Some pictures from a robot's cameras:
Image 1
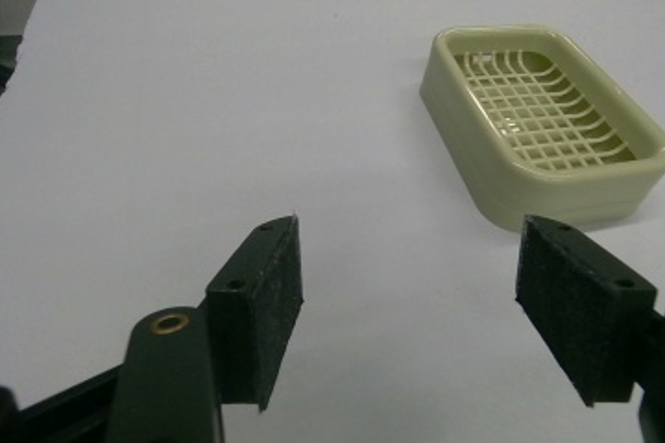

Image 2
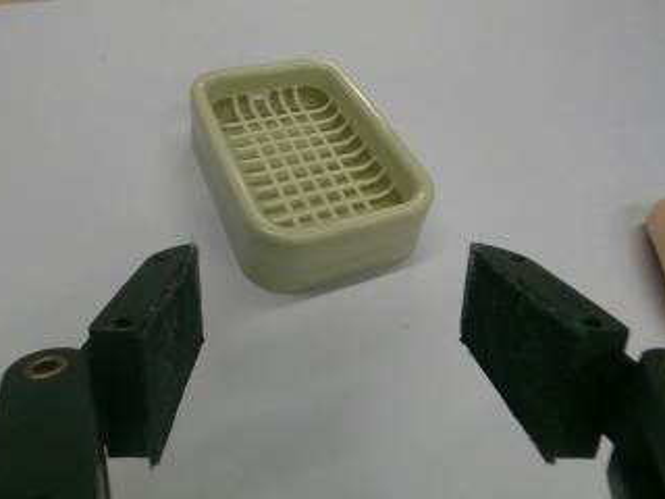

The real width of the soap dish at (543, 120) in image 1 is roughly 130 millimeters.
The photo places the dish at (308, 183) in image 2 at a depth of 211 millimeters.
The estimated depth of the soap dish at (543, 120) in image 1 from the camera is 205 millimeters.
